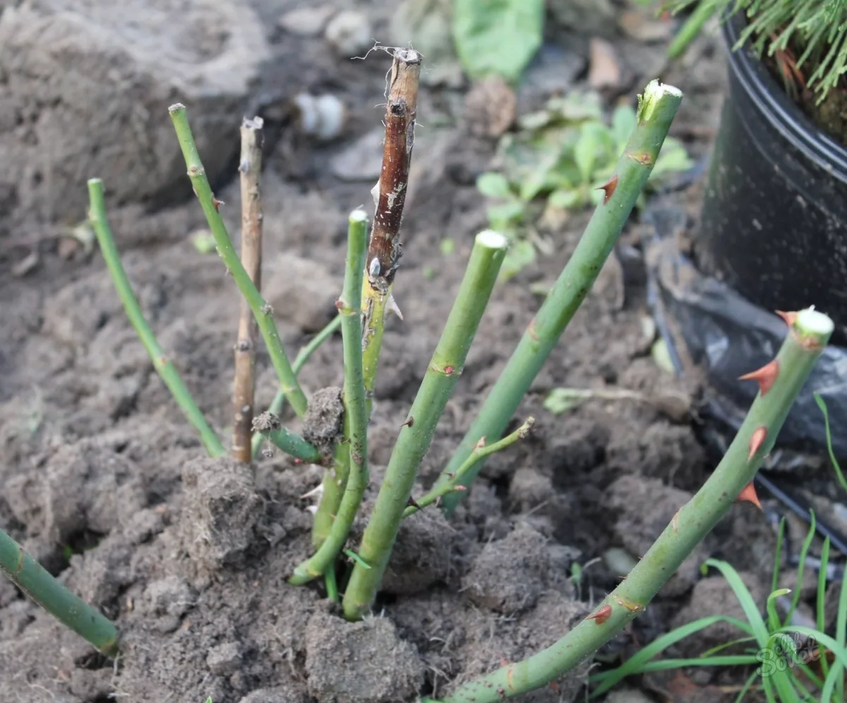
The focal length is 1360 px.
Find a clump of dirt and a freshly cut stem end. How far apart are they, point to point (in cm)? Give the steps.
Clump of dirt: pixel (219, 512), depth ~ 54.3 cm
Freshly cut stem end: pixel (571, 281), depth ~ 49.8 cm
Offset in the image plane ~ 16.3 cm
Depth offset = 54.3 - 49.8 = 4.5 cm
Distance = sqrt(offset in the image plane**2 + depth offset**2) = sqrt(16.3**2 + 4.5**2) = 16.9 cm
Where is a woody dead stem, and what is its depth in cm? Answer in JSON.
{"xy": [380, 253], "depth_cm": 47.4}
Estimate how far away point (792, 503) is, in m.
0.69
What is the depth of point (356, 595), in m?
0.54
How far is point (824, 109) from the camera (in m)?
0.65
